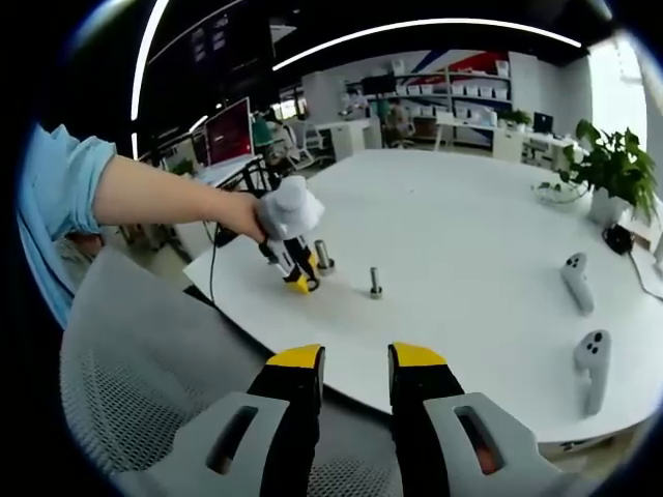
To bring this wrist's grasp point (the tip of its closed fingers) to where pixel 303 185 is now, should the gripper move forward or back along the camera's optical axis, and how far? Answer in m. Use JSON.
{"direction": "forward", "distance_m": 0.127}

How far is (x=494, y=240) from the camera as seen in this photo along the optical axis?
405 millimetres

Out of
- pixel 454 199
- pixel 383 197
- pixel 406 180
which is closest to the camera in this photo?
pixel 454 199

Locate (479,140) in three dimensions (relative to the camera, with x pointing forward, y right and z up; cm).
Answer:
(415.0, 317.9, 261.2)

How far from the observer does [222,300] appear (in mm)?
400

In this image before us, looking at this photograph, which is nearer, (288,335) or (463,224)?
(288,335)

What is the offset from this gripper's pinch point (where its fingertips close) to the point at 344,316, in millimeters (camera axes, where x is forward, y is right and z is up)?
(204, -17, -52)

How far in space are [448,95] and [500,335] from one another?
19.094 ft

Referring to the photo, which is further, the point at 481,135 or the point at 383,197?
the point at 481,135

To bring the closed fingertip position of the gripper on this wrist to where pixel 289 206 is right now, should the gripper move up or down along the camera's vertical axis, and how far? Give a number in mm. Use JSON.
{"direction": "up", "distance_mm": 104}

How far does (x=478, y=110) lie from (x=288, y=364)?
588.3 cm

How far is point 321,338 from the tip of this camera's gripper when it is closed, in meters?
0.199

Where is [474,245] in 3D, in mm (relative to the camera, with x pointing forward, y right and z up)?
(405, 266, 4)

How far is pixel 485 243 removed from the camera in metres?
0.404

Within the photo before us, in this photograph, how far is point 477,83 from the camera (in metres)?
3.376

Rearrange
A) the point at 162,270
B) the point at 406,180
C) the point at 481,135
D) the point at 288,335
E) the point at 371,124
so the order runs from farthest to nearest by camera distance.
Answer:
1. the point at 481,135
2. the point at 371,124
3. the point at 162,270
4. the point at 406,180
5. the point at 288,335

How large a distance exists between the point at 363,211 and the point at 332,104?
6.349 m

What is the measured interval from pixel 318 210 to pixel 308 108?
6723mm

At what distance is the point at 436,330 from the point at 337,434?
19.4cm

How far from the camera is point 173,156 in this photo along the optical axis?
3029 mm

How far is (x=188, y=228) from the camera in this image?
1670 millimetres

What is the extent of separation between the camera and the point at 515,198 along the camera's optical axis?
539 millimetres

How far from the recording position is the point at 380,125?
3.747 metres

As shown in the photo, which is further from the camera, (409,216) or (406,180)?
(406,180)

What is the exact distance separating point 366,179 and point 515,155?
2.637 meters

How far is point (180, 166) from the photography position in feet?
8.190

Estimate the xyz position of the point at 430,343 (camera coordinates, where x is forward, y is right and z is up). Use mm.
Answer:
(265, 113, -131)
